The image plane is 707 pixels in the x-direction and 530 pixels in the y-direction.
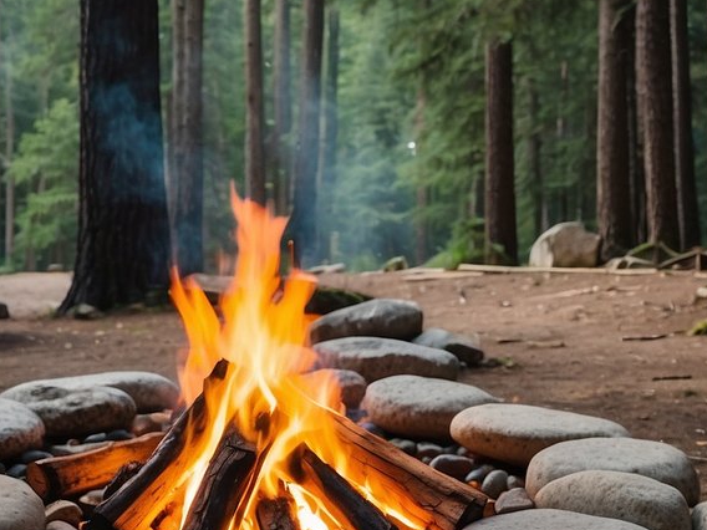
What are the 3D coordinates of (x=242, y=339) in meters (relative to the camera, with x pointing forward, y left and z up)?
(2.87, 0.39, -0.26)

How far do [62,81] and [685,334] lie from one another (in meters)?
6.39

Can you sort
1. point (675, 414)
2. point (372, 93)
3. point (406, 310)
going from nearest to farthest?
point (675, 414) < point (406, 310) < point (372, 93)

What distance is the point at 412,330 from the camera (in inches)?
224

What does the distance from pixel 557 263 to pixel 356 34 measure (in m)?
25.7

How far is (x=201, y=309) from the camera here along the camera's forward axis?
2981mm

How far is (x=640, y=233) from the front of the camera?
16402mm

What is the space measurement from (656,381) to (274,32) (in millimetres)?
20073

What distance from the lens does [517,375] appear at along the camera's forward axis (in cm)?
511

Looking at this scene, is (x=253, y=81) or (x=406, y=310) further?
(x=253, y=81)

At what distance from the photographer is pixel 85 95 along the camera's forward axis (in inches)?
305

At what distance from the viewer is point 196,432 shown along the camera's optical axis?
2.56m

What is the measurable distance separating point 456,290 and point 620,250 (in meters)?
4.26

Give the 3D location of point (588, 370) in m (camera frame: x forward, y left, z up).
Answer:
(5.25, -1.44, -0.66)

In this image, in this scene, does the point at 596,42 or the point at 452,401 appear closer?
the point at 452,401

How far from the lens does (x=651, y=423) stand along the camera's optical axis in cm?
392

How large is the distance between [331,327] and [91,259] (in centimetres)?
309

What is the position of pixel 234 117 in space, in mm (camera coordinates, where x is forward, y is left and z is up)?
(26060, 3752, 4555)

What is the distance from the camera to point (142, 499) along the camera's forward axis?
2.37 m

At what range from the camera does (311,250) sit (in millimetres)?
21246

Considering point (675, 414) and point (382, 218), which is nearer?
point (675, 414)

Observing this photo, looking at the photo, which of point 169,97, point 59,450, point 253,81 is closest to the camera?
point 59,450

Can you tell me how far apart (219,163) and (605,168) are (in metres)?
11.6
